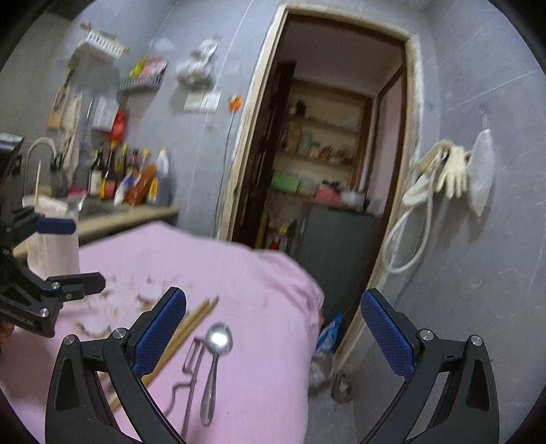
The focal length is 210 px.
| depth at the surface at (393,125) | 1259 mm |
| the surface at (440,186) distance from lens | 478 mm |
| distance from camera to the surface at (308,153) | 1984 mm |
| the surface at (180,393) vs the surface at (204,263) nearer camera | the surface at (180,393) |
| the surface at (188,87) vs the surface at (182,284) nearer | the surface at (182,284) |
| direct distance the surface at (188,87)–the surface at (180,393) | 1046 mm |
